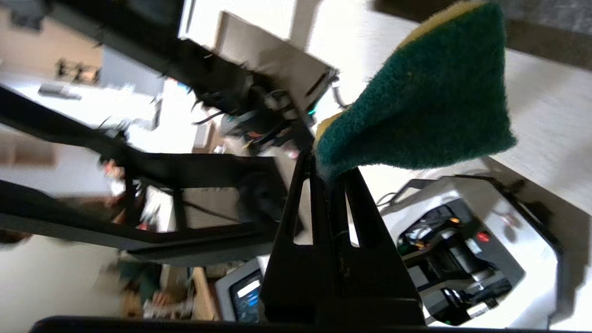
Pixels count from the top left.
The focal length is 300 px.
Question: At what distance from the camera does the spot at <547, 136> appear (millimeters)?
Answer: Around 272 mm

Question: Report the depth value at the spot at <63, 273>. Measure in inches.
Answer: Around 131.6 in

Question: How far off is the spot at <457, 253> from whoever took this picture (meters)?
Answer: Around 0.954 m

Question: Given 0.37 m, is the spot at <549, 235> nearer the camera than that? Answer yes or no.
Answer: No

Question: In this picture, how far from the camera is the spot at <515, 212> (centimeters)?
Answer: Around 80.7 cm

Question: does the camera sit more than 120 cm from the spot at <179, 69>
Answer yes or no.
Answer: No

